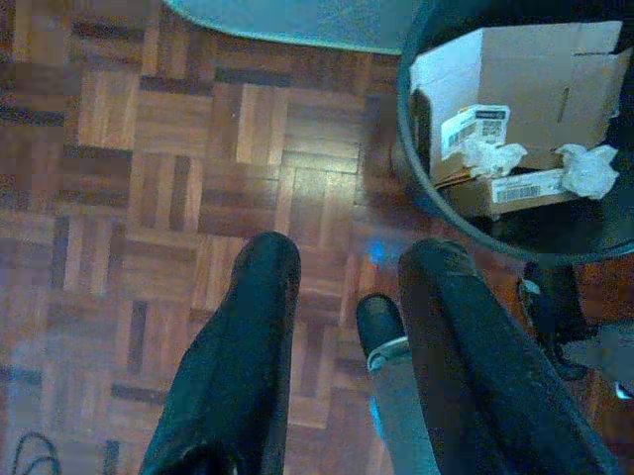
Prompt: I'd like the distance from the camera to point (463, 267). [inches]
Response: 3.2 inches

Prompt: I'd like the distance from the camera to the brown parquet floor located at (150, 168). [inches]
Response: 24.9 inches

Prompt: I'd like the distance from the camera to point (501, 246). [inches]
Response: 13.1 inches

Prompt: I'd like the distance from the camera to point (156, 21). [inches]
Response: 24.3 inches

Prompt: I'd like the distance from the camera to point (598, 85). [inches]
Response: 15.4 inches

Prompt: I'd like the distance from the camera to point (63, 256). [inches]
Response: 25.4 inches

